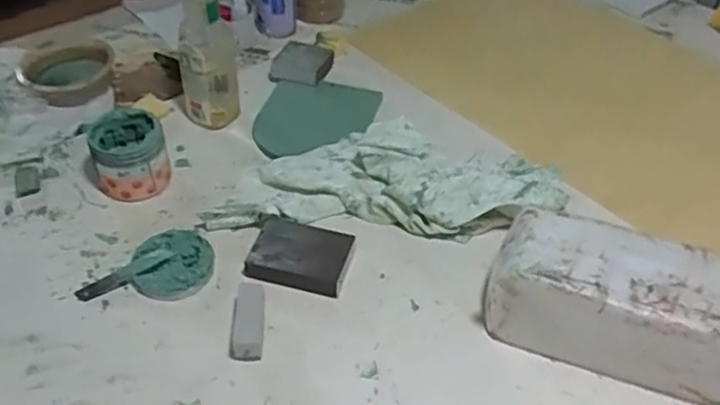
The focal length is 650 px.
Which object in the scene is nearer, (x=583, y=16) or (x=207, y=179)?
(x=207, y=179)

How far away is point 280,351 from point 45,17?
2.040ft

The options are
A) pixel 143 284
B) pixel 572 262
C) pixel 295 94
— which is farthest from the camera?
pixel 295 94

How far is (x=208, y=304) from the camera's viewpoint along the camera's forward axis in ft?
2.09

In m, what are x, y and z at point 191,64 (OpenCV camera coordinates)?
(-0.189, -0.156, 0.729)

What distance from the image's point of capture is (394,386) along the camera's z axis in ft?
1.95

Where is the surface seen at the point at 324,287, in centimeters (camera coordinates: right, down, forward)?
(-3.6, 8.6, 65.0)

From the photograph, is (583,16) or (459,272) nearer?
(459,272)

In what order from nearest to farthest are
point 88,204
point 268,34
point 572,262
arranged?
point 572,262
point 88,204
point 268,34

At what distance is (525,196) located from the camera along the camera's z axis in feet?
2.29

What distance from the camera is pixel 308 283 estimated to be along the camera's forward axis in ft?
2.14

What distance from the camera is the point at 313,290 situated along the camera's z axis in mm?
651

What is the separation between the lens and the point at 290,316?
0.64 m

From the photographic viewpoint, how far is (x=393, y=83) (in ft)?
2.98

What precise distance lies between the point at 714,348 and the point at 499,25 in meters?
0.69

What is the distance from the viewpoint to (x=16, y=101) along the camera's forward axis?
840 millimetres

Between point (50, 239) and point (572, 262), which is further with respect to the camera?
point (50, 239)

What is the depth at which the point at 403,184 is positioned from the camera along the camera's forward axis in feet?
2.30

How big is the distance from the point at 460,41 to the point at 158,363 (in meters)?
0.72

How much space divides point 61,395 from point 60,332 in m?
0.07

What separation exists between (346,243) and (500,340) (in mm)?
182

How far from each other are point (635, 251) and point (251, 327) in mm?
352

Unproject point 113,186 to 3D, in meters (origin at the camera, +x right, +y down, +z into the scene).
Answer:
(-0.271, -0.017, 0.714)
